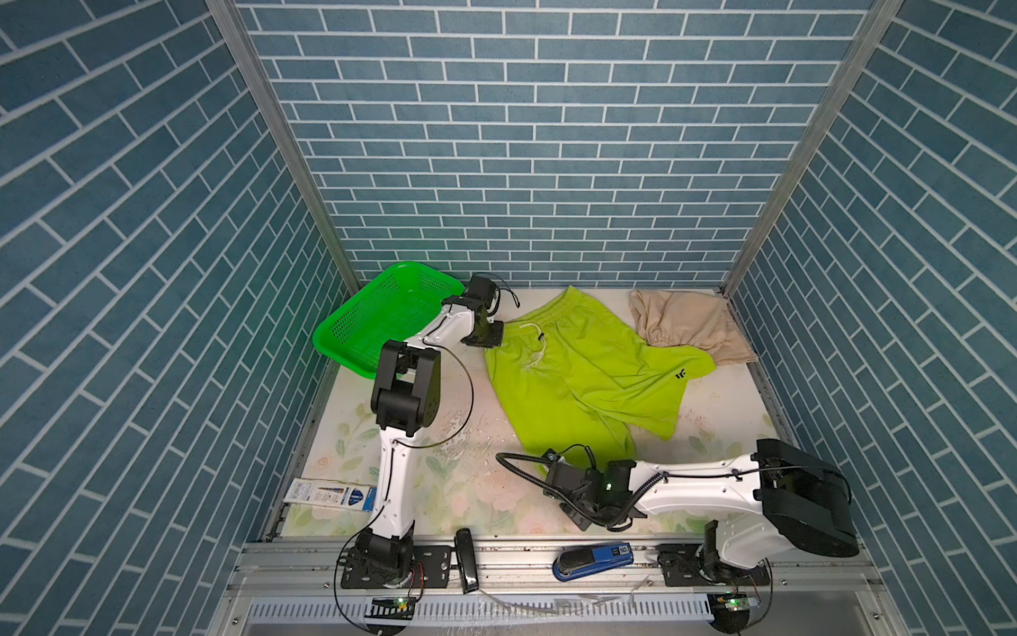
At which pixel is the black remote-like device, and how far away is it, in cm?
(463, 542), 74.6 cm
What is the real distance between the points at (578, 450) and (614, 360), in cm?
40.2
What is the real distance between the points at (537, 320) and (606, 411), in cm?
33.2
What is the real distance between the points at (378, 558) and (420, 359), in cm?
36.3
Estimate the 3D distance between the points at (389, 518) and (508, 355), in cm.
50.4
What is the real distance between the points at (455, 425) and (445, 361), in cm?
19.6
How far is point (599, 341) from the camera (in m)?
1.097
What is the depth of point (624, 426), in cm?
93.3
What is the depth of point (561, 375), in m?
1.018
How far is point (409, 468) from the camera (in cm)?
65.1
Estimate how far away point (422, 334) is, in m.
0.667
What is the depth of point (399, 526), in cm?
64.6
